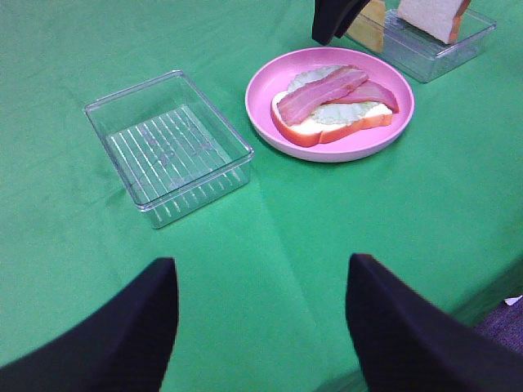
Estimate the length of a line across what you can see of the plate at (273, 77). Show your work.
Physical size ≈ 21.0 cm
Opposite edges: (245, 104), (413, 104)
Apparent size = 413 - 245 = 168 px
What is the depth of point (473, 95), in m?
0.546
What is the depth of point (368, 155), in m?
0.476
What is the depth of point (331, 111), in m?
0.500
